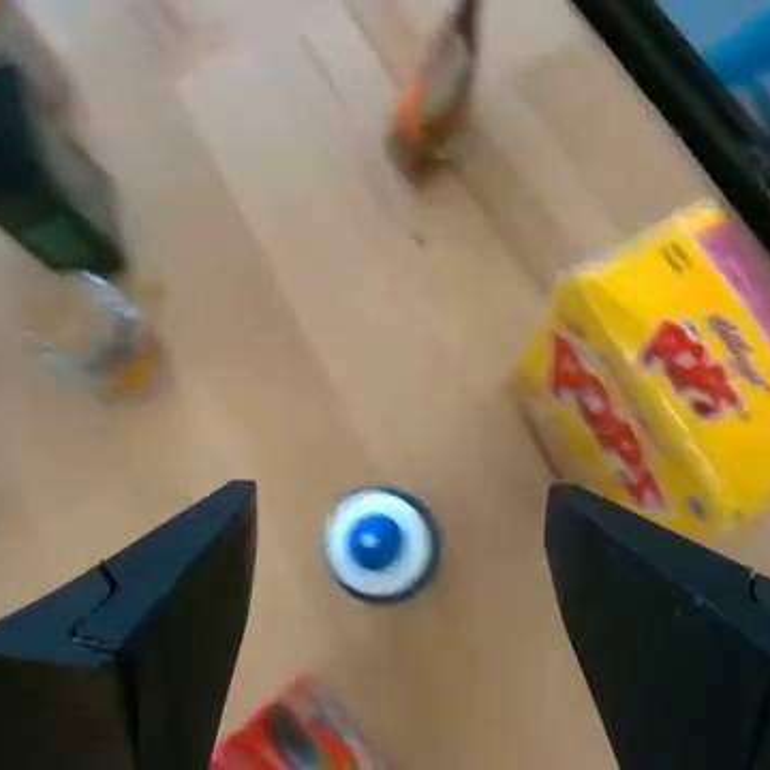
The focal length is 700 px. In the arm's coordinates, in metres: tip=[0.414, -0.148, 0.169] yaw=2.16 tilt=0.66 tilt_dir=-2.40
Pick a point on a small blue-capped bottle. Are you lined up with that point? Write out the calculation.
Small blue-capped bottle: pixel (379, 540)
Where the gripper would land, going straight down: (411, 550)
Error right in the picture ≈ -0.008 m
Error up in the picture ≈ 0.003 m
Picture right, in the arm's axes = (cos(yaw), sin(yaw)) = (cos(2.16), sin(2.16)) = (-0.556, 0.831)
Picture up, in the arm's axes = (-sin(yaw), cos(yaw)) = (-0.831, -0.556)
Move = error right × picture right + error up × picture up = -0.008 × (-0.556, 0.831) + 0.003 × (-0.831, -0.556) = (0.002, -0.008) m
New position = tip + move = (0.414, -0.148) + (0.002, -0.008) = (0.416, -0.156) m
Distance to move = √(0.002² + (-0.008)²) = 0.008 m
Lined up (within 0.02 m)? 0.008 < 0.02, so yes
